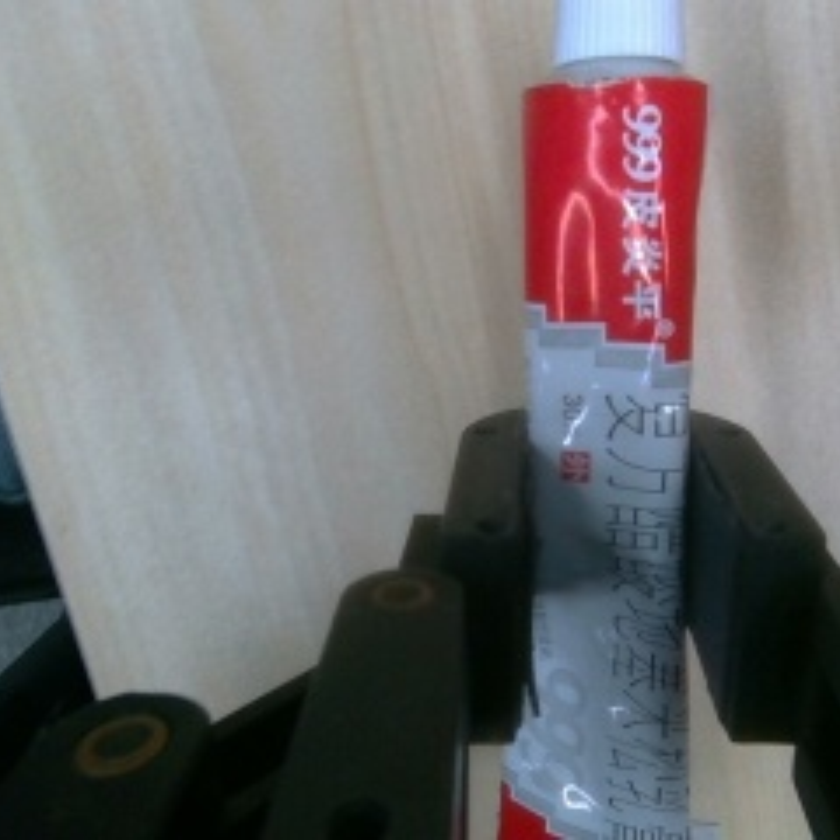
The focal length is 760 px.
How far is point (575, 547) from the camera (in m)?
0.083
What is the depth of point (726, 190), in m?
0.118
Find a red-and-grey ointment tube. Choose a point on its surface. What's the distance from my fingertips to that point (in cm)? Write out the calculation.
Where the fingertips would meet: pixel (591, 464), depth ~ 11.2 cm
Red-and-grey ointment tube: pixel (617, 113), depth ~ 7.0 cm
Forward = object depth - fingertip depth = 7.0 - 11.2 = -4.2 cm
Right of the fingertips ~ -0.1 cm
Down from the fingertips ~ -3.5 cm
Straight-line distance = sqrt(forward**2 + right**2 + down**2) = sqrt((-4.2)**2 + (-0.1)**2 + (-3.5)**2) = 5.5 cm
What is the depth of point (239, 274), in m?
0.123
